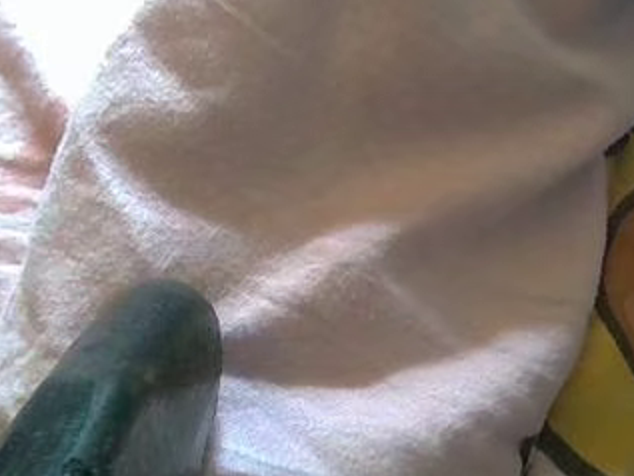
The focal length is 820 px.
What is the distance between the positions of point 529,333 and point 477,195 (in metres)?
0.02

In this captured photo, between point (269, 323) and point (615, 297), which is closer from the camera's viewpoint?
point (269, 323)

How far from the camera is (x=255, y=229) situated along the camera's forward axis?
110 millimetres

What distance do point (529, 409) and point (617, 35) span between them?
5.6 cm

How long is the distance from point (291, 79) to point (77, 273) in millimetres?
37

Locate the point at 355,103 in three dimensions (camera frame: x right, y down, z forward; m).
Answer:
(0.005, -0.018, 0.110)

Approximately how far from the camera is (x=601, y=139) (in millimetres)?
121

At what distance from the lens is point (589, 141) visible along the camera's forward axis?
0.12m

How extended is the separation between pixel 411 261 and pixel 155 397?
0.04 m

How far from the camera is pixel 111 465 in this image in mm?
67

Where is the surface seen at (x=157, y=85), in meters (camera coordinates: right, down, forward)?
(-0.021, -0.020, 0.110)

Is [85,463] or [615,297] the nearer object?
[85,463]

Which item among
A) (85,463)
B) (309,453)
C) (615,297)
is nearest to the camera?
(85,463)

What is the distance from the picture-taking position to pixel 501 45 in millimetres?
109

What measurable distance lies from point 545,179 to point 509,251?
0.039 feet

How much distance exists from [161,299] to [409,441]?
36 mm

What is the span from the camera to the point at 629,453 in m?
0.12

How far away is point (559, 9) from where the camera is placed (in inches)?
4.30

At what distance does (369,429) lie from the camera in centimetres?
10.3

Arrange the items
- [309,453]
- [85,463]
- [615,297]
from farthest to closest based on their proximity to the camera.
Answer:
[615,297]
[309,453]
[85,463]

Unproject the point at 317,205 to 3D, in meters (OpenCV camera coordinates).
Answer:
(0.000, -0.004, 0.112)

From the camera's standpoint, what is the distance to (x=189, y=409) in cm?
9.3
